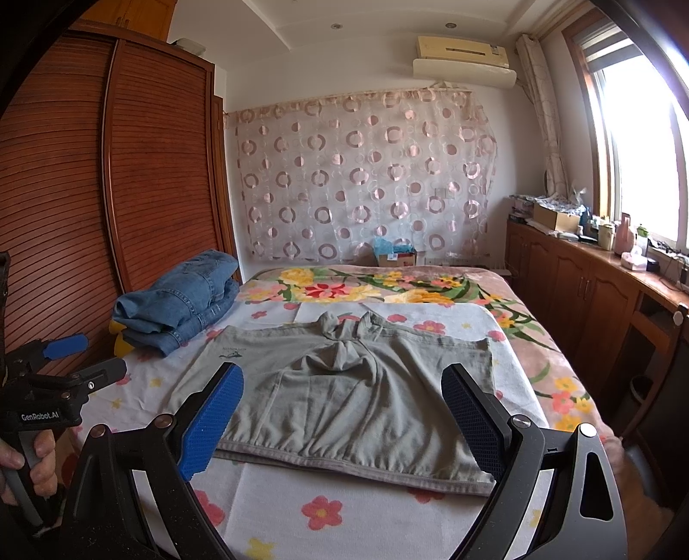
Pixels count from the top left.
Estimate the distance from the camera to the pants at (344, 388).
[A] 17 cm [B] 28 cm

[B]

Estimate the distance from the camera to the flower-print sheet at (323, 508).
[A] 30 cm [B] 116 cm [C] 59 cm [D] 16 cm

[D]

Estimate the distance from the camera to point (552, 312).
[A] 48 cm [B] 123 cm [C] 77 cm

[B]

